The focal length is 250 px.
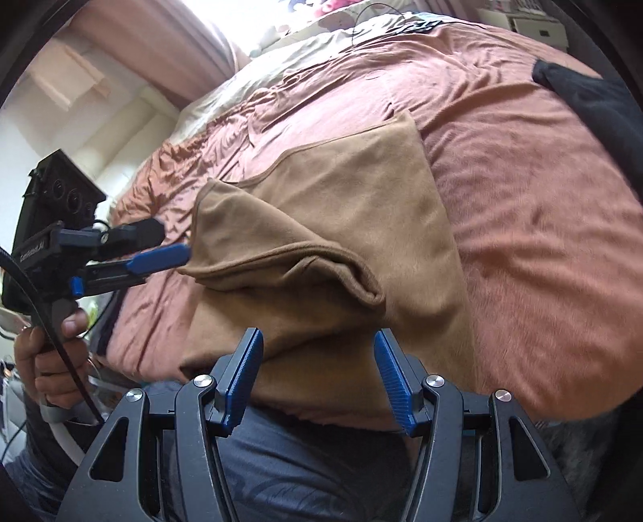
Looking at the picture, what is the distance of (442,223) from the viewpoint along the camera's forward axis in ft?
0.609

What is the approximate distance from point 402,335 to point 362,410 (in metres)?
0.060

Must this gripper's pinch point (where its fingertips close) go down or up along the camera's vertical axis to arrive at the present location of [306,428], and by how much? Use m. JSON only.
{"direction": "down", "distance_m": 0.105}

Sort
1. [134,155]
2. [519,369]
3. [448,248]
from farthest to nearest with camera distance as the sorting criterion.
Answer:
1. [134,155]
2. [448,248]
3. [519,369]

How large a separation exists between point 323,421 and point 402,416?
0.130m

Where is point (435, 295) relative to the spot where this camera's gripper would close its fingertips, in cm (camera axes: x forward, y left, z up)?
(3.2, -7.5, 1.9)

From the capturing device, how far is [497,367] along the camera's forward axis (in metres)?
0.137

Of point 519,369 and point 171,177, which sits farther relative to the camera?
point 171,177

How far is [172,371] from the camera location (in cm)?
30.2

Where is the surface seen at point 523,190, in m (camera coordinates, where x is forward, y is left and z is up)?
(0.181, -0.193, 0.076)

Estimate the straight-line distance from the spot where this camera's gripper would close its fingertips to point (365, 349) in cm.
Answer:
6.1

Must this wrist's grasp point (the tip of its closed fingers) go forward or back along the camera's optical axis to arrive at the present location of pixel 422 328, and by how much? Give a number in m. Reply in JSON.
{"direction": "forward", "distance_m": 0.032}

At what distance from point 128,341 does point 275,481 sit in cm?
46.7

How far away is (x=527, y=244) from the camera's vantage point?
6.28 inches

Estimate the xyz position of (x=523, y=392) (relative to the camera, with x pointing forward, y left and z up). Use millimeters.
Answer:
(117, -136, -83)

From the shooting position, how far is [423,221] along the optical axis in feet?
0.638

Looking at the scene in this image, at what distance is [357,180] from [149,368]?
421 mm

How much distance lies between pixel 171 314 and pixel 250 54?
5.206 feet

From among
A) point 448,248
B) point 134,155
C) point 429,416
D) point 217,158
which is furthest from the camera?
point 134,155

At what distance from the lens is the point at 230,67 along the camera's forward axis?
1099 millimetres

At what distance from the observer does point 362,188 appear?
0.243 meters

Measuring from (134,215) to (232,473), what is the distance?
3.568ft

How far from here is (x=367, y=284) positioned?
0.171 meters

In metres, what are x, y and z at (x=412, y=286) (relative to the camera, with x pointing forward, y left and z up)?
(0.171, -0.063, -0.012)

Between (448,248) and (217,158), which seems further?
(217,158)

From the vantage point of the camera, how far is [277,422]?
200mm
